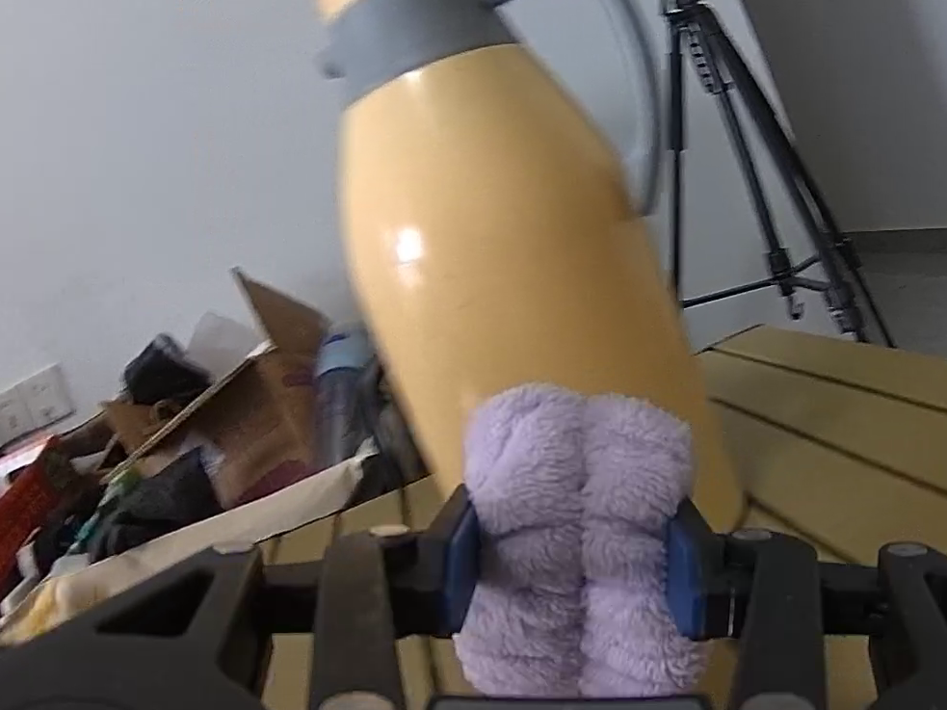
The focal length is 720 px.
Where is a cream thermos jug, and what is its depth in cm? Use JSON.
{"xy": [496, 240], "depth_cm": 27.9}
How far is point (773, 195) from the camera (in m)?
1.169
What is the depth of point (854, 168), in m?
2.591
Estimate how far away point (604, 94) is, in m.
1.194
